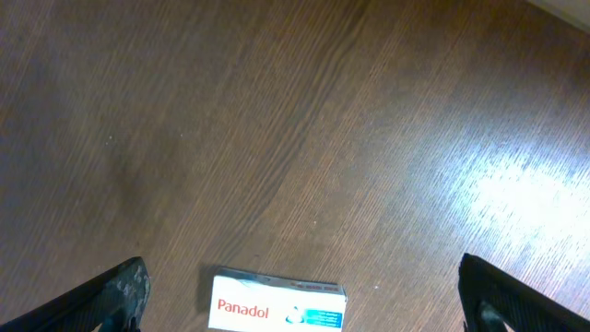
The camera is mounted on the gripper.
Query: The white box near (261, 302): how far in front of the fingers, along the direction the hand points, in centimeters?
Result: ~12.1 cm.
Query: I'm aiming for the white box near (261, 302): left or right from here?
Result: Left.
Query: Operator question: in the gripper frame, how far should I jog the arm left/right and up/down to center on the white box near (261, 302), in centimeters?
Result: Left 2.9 cm / down 15.3 cm.
